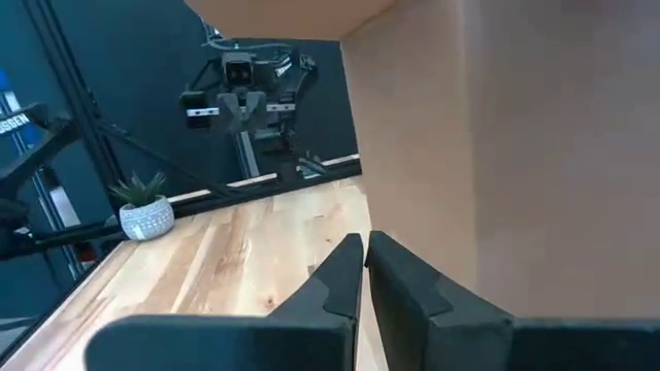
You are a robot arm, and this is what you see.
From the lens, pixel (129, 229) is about 26 in away.
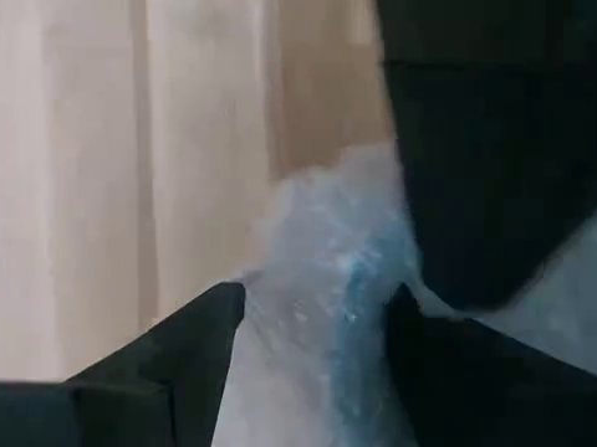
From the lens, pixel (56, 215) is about 6 in away.
